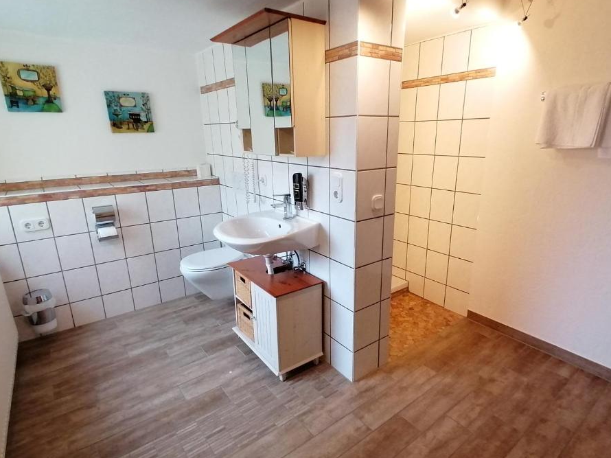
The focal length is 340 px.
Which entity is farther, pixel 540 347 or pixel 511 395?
pixel 540 347

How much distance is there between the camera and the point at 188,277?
262cm

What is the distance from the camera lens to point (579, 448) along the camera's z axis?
1.52 metres

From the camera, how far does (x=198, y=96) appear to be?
3262 mm

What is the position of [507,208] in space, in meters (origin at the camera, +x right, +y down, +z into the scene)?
(1.39, -0.14, 2.25)

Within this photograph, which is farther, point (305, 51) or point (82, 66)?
point (82, 66)

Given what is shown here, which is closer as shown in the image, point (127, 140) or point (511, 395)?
point (511, 395)

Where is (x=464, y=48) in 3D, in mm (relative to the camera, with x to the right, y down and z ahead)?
(1121, -1269, 2341)

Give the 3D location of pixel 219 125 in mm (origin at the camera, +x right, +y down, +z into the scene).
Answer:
(-759, -920, 3049)

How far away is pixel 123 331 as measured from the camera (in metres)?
2.67

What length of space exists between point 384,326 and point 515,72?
5.93 ft

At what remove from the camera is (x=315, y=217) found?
2.04 m

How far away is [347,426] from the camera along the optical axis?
5.61 feet

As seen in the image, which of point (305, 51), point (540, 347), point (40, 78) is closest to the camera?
point (305, 51)

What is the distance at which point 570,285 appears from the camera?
2.01m

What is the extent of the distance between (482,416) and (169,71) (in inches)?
137

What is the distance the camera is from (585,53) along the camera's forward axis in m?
1.76

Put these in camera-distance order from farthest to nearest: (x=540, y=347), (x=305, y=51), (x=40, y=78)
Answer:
(x=40, y=78) → (x=540, y=347) → (x=305, y=51)

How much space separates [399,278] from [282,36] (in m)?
2.29

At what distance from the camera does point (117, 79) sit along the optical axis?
288cm

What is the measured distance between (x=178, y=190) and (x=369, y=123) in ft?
6.48

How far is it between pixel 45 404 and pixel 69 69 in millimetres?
2364

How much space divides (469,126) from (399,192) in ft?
2.73
